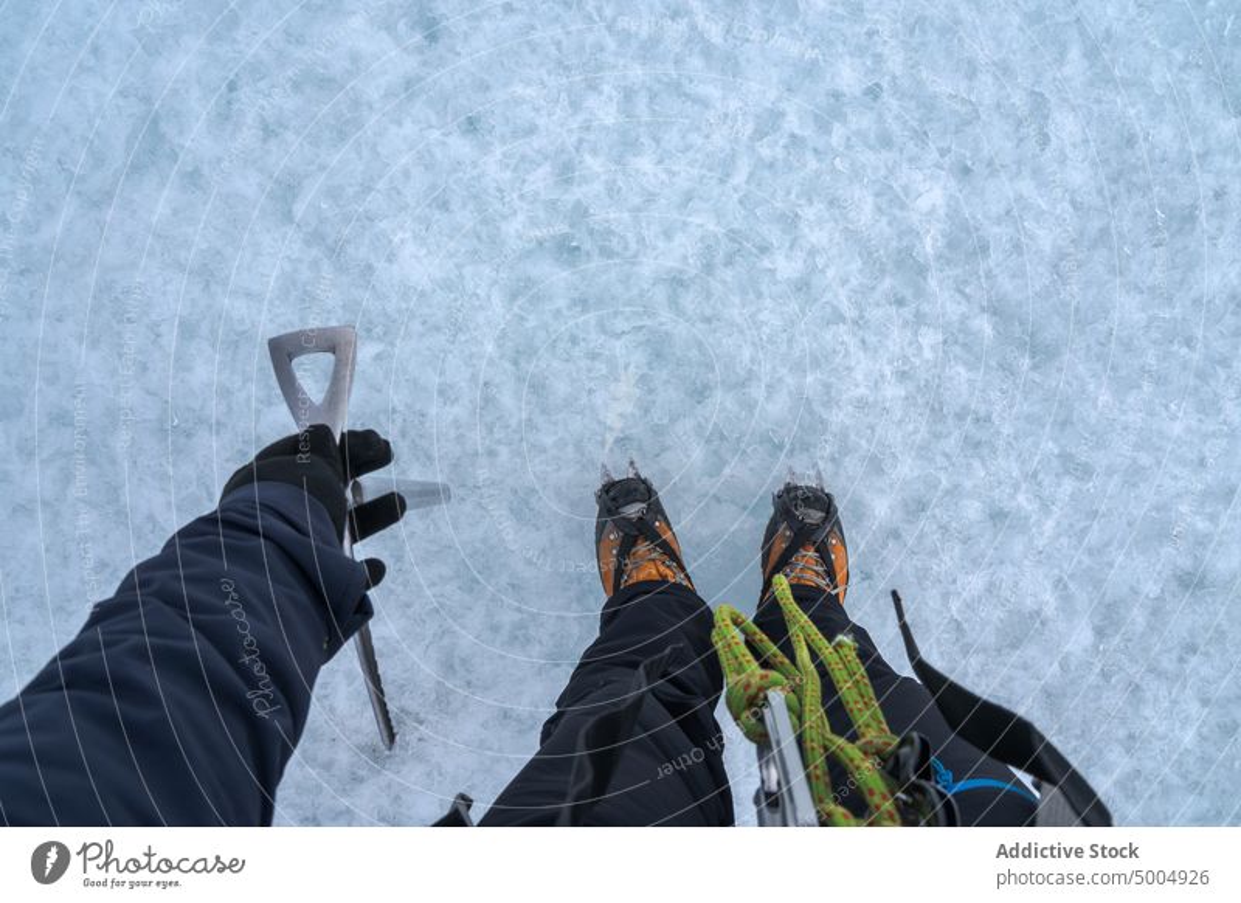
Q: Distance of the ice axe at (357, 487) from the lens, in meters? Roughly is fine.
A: 0.92 meters
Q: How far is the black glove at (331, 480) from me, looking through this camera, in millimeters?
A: 816 millimeters
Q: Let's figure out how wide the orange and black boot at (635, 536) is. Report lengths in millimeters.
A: 97 millimeters
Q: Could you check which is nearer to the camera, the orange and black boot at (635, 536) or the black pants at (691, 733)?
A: The black pants
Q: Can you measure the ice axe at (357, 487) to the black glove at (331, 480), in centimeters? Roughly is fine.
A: 11 centimeters
